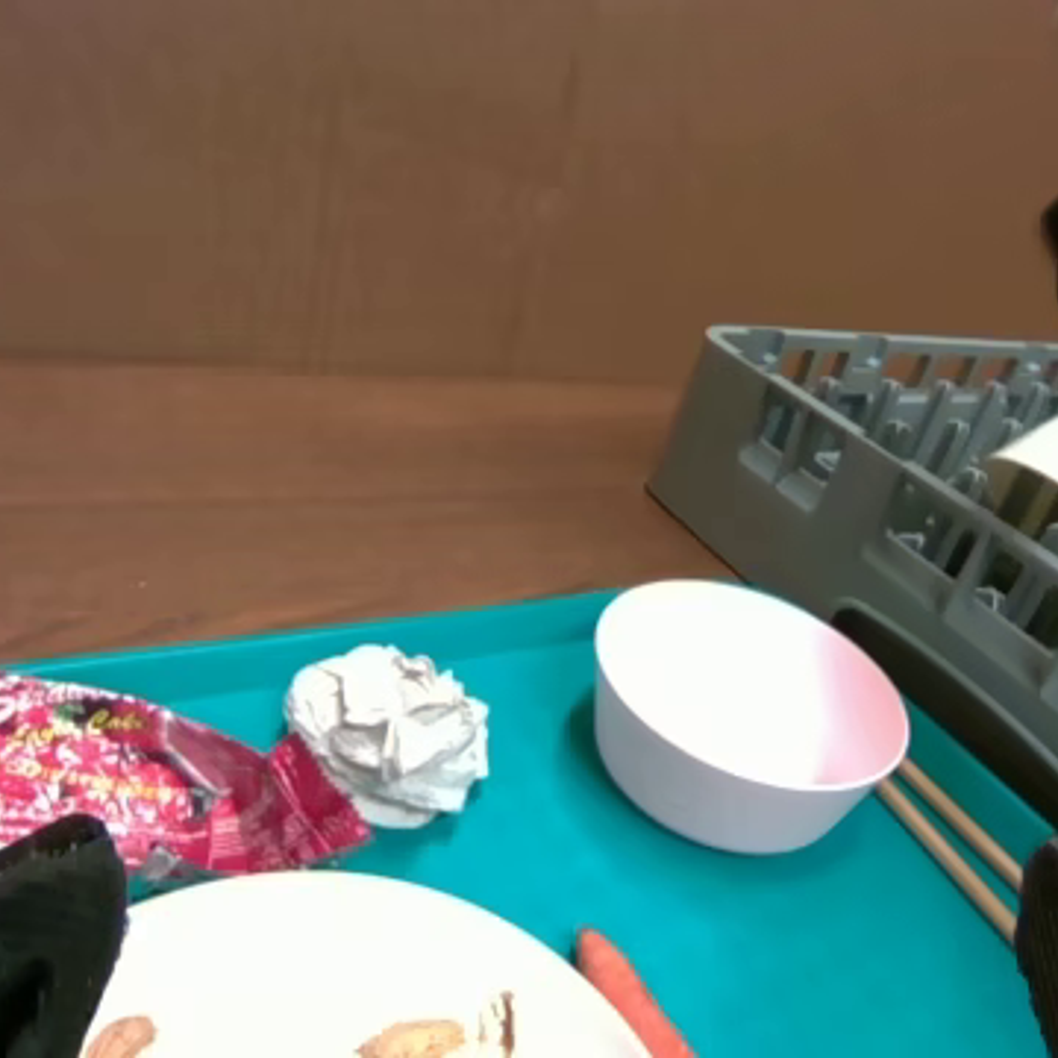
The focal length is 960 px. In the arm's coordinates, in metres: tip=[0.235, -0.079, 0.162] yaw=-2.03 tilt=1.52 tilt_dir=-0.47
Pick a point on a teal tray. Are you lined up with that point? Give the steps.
Teal tray: pixel (815, 953)
Going straight down, the gripper lands: below the image
Error right in the image ≈ 0.124 m
Error up in the image ≈ 0.139 m
Image right, in the arm's axes = (cos(yaw), sin(yaw)) = (cos(-2.03), sin(-2.03)) = (-0.443, -0.896)
Image up, in the arm's axes = (-sin(yaw), cos(yaw)) = (0.896, -0.443)
Move = error right × image right + error up × image up = 0.124 × (-0.443, -0.896) + 0.139 × (0.896, -0.443) = (0.070, -0.173) m
Goal = tip + move = (0.235, -0.079) + (0.070, -0.173) = (0.305, -0.252) m
Distance to move = √(0.070² + (-0.173)²) = 0.187 m
Lined up (within 0.02 m)? 0.187 ≥ 0.02, so no
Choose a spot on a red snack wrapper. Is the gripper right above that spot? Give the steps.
Red snack wrapper: pixel (36, 750)
Going straight down, the gripper lands: below the image
Error right in the image ≈ -0.124 m
Error up in the image ≈ 0.144 m
Image right, in the arm's axes = (cos(yaw), sin(yaw)) = (cos(-2.03), sin(-2.03)) = (-0.443, -0.896)
Image up, in the arm's axes = (-sin(yaw), cos(yaw)) = (0.896, -0.443)
Move = error right × image right + error up × image up = -0.124 × (-0.443, -0.896) + 0.144 × (0.896, -0.443) = (0.184, 0.047) m
Goal = tip + move = (0.235, -0.079) + (0.184, 0.047) = (0.419, -0.032) m
Distance to move = √(0.184² + 0.047²) = 0.190 m
Lined up (within 0.02 m)? 0.190 ≥ 0.02, so no
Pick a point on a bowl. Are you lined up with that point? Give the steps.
Bowl: pixel (750, 709)
Going straight down, the gripper lands: below the image
Error right in the image ≈ 0.108 m
Error up in the image ≈ 0.228 m
Image right, in the arm's axes = (cos(yaw), sin(yaw)) = (cos(-2.03), sin(-2.03)) = (-0.443, -0.896)
Image up, in the arm's axes = (-sin(yaw), cos(yaw)) = (0.896, -0.443)
Move = error right × image right + error up × image up = 0.108 × (-0.443, -0.896) + 0.228 × (0.896, -0.443) = (0.156, -0.198) m
Goal = tip + move = (0.235, -0.079) + (0.156, -0.198) = (0.391, -0.277) m
Distance to move = √(0.156² + (-0.198)²) = 0.252 m
Lined up (within 0.02 m)? 0.252 ≥ 0.02, so no
